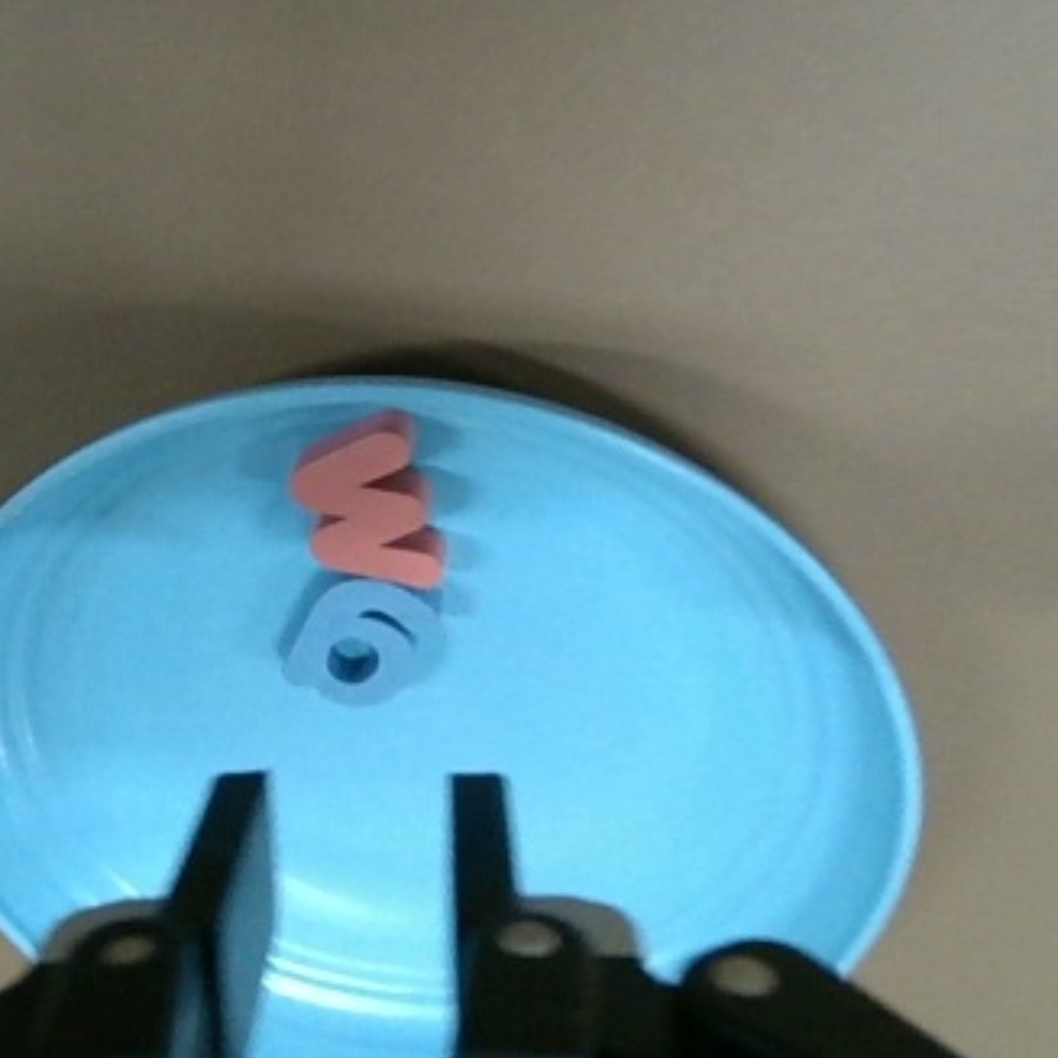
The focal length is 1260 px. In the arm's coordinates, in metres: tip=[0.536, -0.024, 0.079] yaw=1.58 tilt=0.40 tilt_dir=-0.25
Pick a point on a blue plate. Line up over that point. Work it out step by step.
Blue plate: pixel (694, 736)
Where the gripper would land: (419, 515)
Offset right in the image ≈ 0.054 m
Offset up in the image ≈ -0.056 m
Image right, in the arm's axes = (cos(yaw), sin(yaw)) = (cos(1.58), sin(1.58)) = (-0.009, 1.000)
Image up, in the arm's axes = (-sin(yaw), cos(yaw)) = (-1.000, -0.009)
Move = offset right × image right + offset up × image up = 0.054 × (-0.009, 1.000) + (-0.056) × (-1.000, -0.009) = (0.056, 0.055) m
New position = tip + move = (0.536, -0.024) + (0.056, 0.055) = (0.592, 0.031) m
Length of the move = √(0.056² + 0.055²) = 0.078 m
Lined up before moving (within 0.02 m)? 0.078 ≥ 0.02, so no
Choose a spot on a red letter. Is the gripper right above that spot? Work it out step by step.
Red letter: pixel (370, 503)
Where the gripper would land: (419, 515)
Offset right in the image ≈ -0.009 m
Offset up in the image ≈ 0.003 m
Image right, in the arm's axes = (cos(yaw), sin(yaw)) = (cos(1.58), sin(1.58)) = (-0.009, 1.000)
Image up, in the arm's axes = (-sin(yaw), cos(yaw)) = (-1.000, -0.009)
Move = offset right × image right + offset up × image up = -0.009 × (-0.009, 1.000) + 0.003 × (-1.000, -0.009) = (-0.003, -0.009) m
New position = tip + move = (0.536, -0.024) + (-0.003, -0.009) = (0.533, -0.033) m
Length of the move = √((-0.003)² + (-0.009)²) = 0.009 m
Lined up (within 0.02 m)? 0.009 < 0.02, so yes
